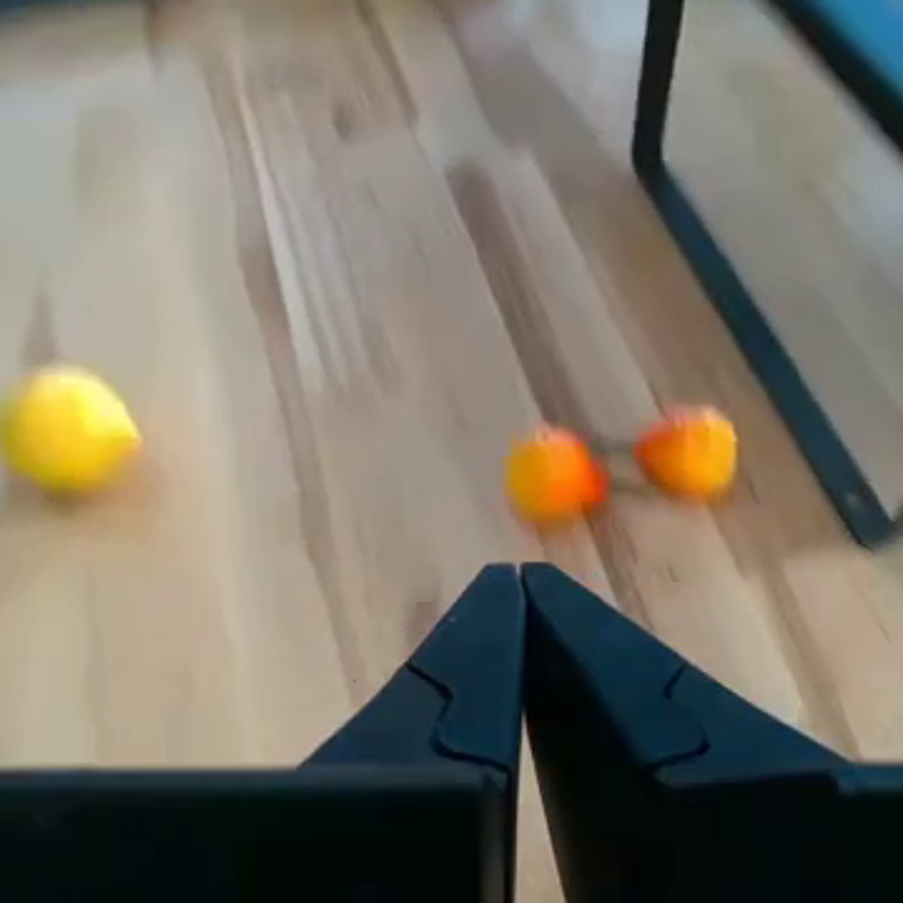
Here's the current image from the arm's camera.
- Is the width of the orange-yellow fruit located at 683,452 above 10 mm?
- Yes
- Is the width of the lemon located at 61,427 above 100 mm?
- No
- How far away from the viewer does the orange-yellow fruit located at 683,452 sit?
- ~280 mm
